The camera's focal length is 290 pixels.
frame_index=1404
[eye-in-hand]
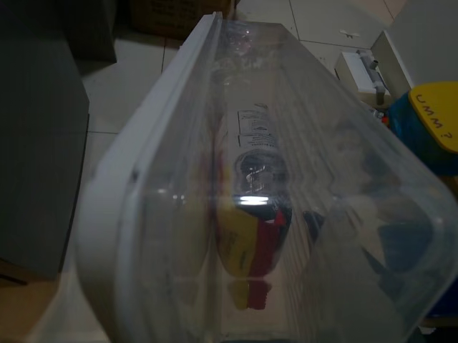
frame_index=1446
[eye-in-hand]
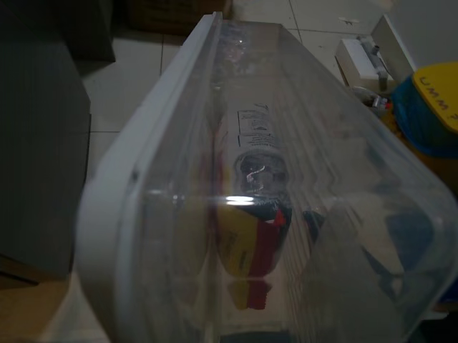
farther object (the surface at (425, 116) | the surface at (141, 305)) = the surface at (425, 116)
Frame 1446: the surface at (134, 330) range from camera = 110 millimeters
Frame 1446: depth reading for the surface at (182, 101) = 113 millimeters
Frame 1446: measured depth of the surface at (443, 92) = 722 millimeters
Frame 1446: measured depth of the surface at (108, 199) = 81 millimeters
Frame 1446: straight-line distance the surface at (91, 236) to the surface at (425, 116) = 833 millimeters
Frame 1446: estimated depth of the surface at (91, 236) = 94 millimeters
